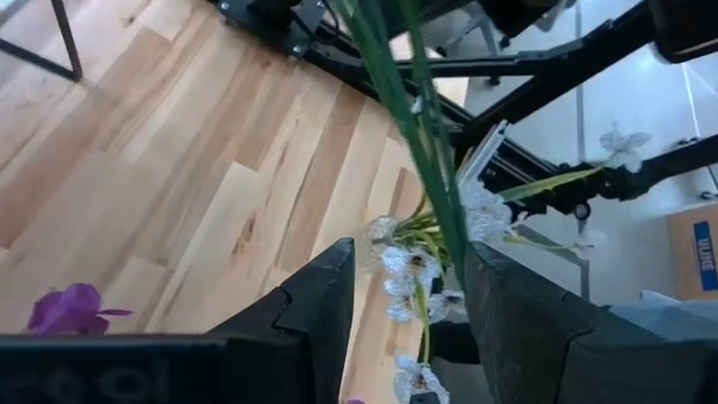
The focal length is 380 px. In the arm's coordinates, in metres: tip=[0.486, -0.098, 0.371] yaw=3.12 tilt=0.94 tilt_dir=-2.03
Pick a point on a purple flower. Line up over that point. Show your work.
Purple flower: pixel (77, 305)
Going straight down, the gripper lands at: (215, 352)
Gap right in the image ≈ -0.091 m
Gap up in the image ≈ -0.002 m
Image right, in the arm's axes = (cos(yaw), sin(yaw)) = (cos(3.12), sin(3.12)) = (-1.000, 0.022)
Image up, in the arm's axes = (-sin(yaw), cos(yaw)) = (-0.022, -1.000)
Move = gap right × image right + gap up × image up = -0.091 × (-1.000, 0.022) + (-0.002) × (-0.022, -1.000) = (0.091, 0.000) m
Goal = tip + move = (0.486, -0.098) + (0.091, 0.000) = (0.577, -0.098) m
Distance to move = √(0.091² + 0.000²) = 0.091 m
Lined up to begin with (within 0.02 m)? 0.091 ≥ 0.02, so no
